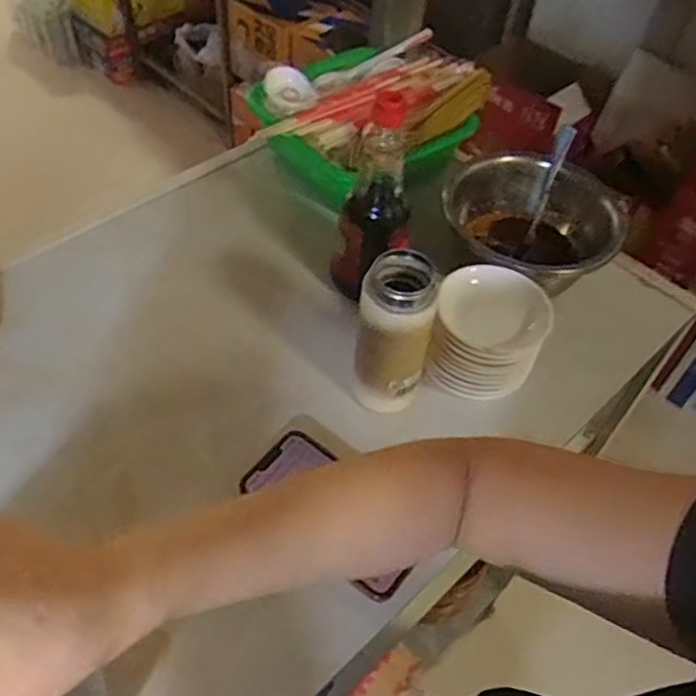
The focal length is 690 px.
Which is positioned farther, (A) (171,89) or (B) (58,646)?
(A) (171,89)

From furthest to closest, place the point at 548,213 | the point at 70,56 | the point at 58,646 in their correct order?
the point at 70,56 > the point at 548,213 > the point at 58,646

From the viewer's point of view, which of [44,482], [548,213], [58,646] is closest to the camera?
[58,646]

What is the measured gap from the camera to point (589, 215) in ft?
2.275

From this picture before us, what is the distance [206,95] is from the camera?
7.000ft

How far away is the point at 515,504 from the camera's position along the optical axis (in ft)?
1.153

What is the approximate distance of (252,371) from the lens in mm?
632

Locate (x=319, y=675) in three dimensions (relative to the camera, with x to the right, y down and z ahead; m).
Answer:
(-0.019, 0.225, 0.476)

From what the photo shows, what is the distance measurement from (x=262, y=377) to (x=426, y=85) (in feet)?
1.305

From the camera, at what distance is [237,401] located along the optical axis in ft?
2.015

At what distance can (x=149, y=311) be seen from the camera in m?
0.657

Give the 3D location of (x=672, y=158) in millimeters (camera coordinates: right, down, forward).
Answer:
(688, -403, 1470)

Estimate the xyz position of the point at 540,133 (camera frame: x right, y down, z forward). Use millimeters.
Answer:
(435, -485, 1564)

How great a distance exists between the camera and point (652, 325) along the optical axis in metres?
0.687

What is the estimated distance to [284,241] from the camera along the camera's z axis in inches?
28.55

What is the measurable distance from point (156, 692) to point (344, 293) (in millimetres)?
379

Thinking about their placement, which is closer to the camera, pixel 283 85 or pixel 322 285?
pixel 322 285

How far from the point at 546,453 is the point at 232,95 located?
1866 mm

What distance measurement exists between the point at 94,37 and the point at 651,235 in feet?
5.942

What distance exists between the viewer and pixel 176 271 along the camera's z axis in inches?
27.05

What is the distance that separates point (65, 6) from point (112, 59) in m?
0.210

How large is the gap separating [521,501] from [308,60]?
1.756m

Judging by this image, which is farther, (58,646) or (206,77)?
(206,77)
